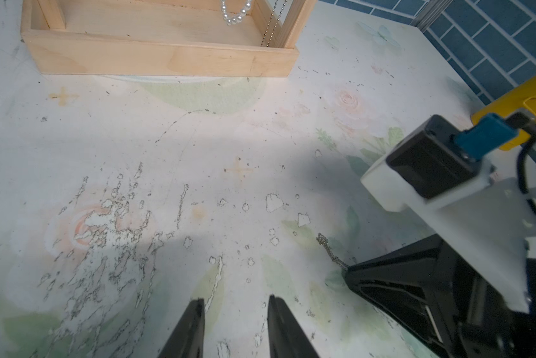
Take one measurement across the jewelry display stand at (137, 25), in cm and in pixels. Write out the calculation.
Physical size ≈ 28.8 cm
Edge pixels: (20, 25), (304, 25)
Size in the image = 304 - 20 = 284 px
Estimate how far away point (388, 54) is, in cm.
46.9
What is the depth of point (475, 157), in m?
0.104
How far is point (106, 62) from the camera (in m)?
0.222
